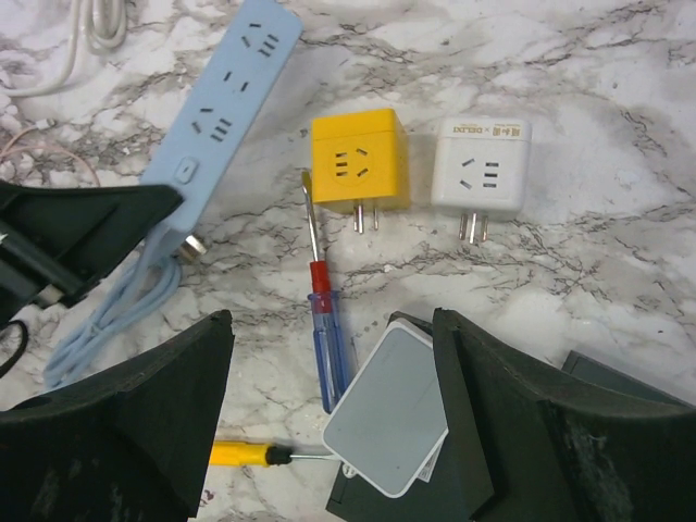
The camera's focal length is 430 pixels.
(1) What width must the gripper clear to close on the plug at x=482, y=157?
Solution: around 5.5cm
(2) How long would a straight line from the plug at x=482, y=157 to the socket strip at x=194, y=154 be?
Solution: around 18.8cm
